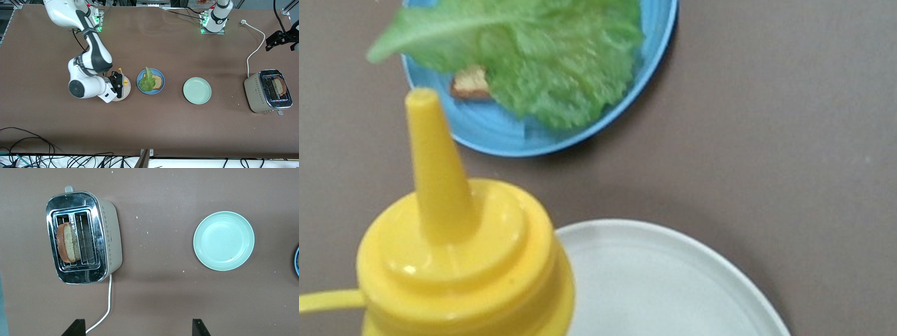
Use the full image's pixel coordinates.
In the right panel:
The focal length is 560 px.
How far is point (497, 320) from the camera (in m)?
0.10
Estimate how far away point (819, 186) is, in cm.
29.8
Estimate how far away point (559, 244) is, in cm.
11.5
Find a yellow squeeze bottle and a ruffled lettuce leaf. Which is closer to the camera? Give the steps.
Yellow squeeze bottle: pixel (460, 280), depth ~ 9.7 cm
Ruffled lettuce leaf: pixel (531, 33), depth ~ 33.8 cm
Compare the depths: 9.7 < 33.8
Closer to the camera: yellow squeeze bottle
